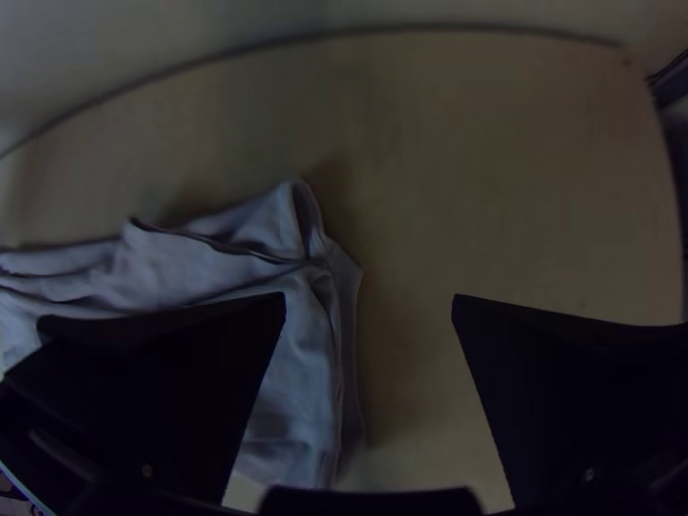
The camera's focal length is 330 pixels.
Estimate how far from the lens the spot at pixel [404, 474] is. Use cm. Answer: 23.0 cm
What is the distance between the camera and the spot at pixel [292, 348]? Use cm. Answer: 21.6 cm
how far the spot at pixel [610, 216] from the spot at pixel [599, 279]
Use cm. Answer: 5.3 cm
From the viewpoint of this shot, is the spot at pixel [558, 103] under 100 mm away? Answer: No
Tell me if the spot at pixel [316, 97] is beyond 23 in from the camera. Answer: No
